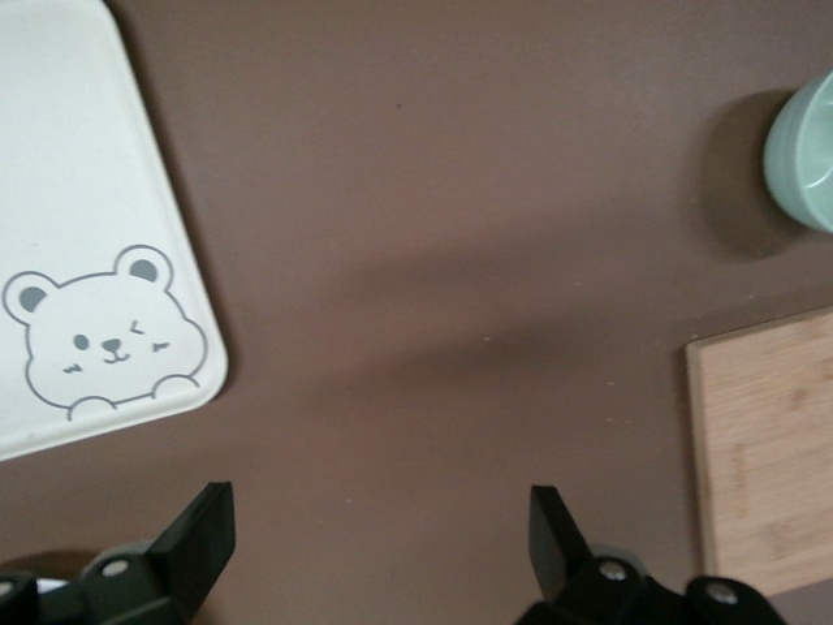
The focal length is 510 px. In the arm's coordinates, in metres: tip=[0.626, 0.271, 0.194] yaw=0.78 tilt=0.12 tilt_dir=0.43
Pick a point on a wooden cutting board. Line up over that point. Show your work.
Wooden cutting board: at (762, 380)
Going straight down, the gripper lands at: (369, 356)
Offset right in the image ≈ 0.302 m
Offset up in the image ≈ -0.032 m
Image right, in the arm's axes = (cos(yaw), sin(yaw)) = (cos(0.78), sin(0.78)) = (0.711, 0.703)
Image up, in the arm's axes = (-sin(yaw), cos(yaw)) = (-0.703, 0.711)
Move = offset right × image right + offset up × image up = 0.302 × (0.711, 0.703) + (-0.032) × (-0.703, 0.711) = (0.237, 0.190) m
Target = tip + move = (0.626, 0.271) + (0.237, 0.190) = (0.863, 0.461) m
Distance to move = √(0.237² + 0.190²) = 0.304 m
Already lined up (within 0.02 m)? 0.304 ≥ 0.02, so no
